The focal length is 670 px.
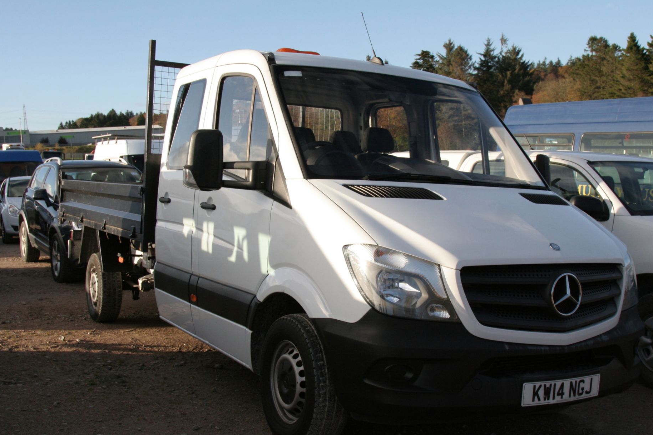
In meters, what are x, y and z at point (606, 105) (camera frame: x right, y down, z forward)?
(5.03, -2.01, 12.07)

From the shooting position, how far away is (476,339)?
307cm

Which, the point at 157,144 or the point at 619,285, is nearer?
the point at 619,285

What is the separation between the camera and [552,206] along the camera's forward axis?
3919 mm

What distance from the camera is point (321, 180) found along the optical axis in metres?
3.70

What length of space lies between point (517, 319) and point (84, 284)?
314 inches

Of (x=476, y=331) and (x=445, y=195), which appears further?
(x=445, y=195)

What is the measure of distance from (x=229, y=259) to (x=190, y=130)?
1.24 meters

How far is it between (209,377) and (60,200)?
4085 mm

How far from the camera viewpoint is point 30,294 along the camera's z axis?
8848 millimetres

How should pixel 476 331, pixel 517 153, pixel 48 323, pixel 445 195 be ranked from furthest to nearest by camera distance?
1. pixel 48 323
2. pixel 517 153
3. pixel 445 195
4. pixel 476 331

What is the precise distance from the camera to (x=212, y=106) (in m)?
4.70

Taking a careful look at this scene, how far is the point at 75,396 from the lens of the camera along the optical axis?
473 centimetres

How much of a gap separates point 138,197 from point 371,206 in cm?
289

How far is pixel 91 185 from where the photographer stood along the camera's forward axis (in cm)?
698

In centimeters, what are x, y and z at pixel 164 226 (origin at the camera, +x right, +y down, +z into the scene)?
(-125, 7, 520)

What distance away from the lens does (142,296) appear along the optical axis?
28.6 feet

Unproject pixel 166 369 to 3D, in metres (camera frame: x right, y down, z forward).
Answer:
(-1.30, 1.24, 5.45)

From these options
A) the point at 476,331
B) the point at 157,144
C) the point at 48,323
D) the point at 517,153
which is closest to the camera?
the point at 476,331

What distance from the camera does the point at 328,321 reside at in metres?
3.29

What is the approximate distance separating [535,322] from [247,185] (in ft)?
5.92

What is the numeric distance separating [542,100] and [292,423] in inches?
3126
